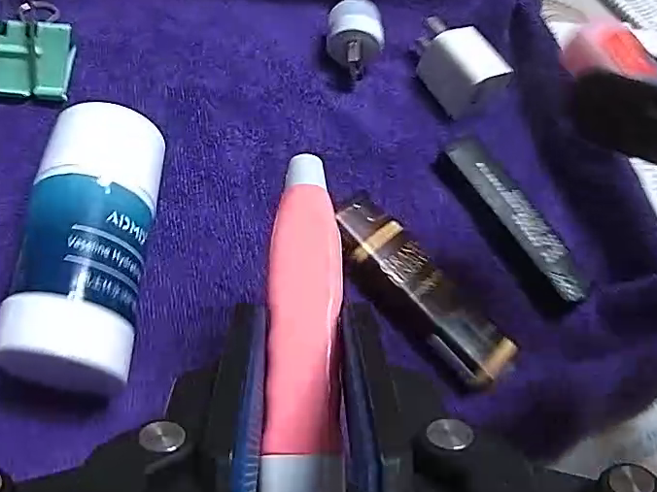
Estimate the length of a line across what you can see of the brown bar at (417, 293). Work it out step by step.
Real size ≈ 2.1 cm
Endpoints: (393, 317), (442, 271)
Apparent size = √((442 - 393)² + (317 - 271)²) = 67 px
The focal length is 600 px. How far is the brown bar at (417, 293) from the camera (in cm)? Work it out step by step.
Depth = focal length × real size / apparent size = 600 × 2.1 / 67 = 18.8 cm
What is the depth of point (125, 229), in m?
0.14
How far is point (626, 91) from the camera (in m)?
0.12
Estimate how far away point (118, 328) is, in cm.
13.1
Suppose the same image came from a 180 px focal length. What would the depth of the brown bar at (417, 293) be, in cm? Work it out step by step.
Depth = focal length × real size / apparent size = 180 × 2.1 / 67 = 5.6 cm
